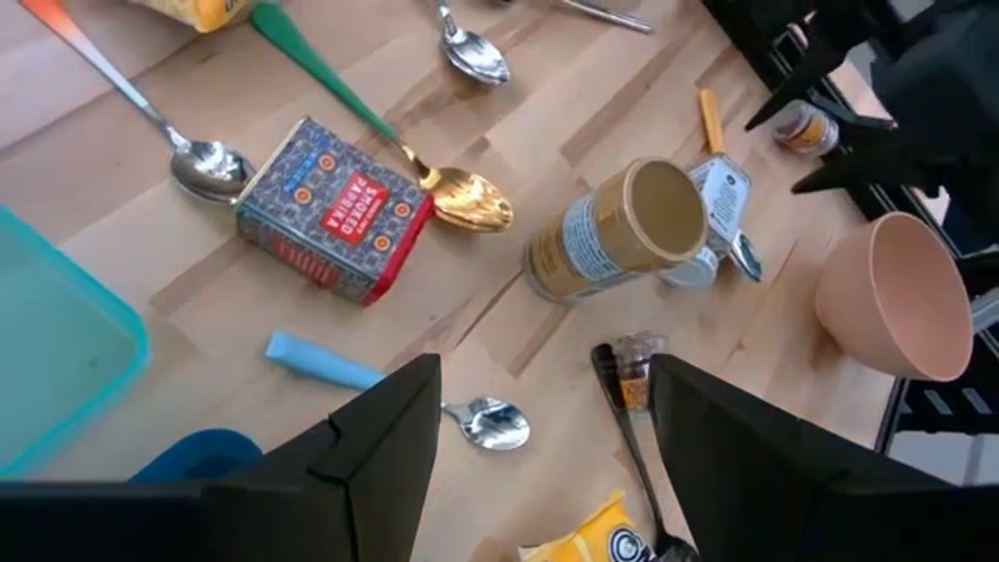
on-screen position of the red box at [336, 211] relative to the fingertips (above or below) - above
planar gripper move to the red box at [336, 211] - left: 95 millimetres, then up: 4 millimetres
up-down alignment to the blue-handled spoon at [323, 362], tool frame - down: 73 millimetres
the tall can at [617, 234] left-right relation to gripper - right
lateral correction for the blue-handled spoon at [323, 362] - left
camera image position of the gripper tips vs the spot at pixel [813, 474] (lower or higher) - higher
